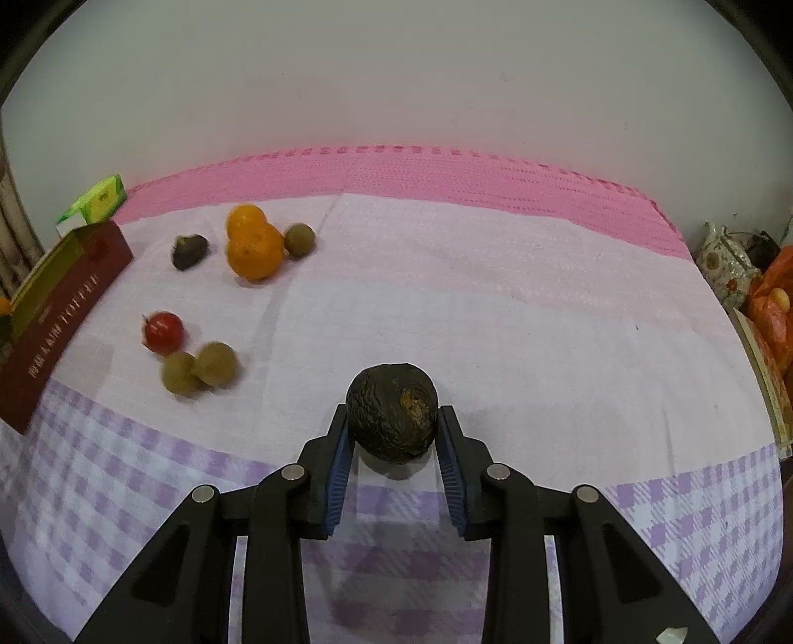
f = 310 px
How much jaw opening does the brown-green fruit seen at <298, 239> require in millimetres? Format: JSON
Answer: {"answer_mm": 24}
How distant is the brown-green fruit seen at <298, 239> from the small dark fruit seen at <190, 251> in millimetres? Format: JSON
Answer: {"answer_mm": 100}
